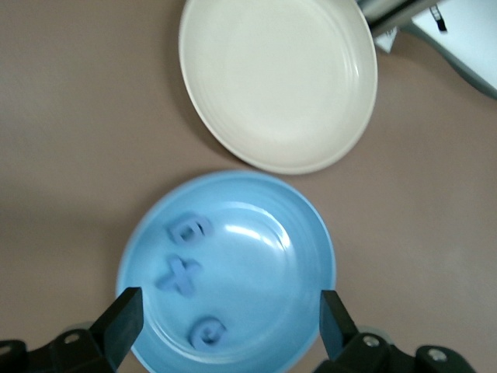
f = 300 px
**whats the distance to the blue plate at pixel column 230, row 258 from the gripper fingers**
120 millimetres

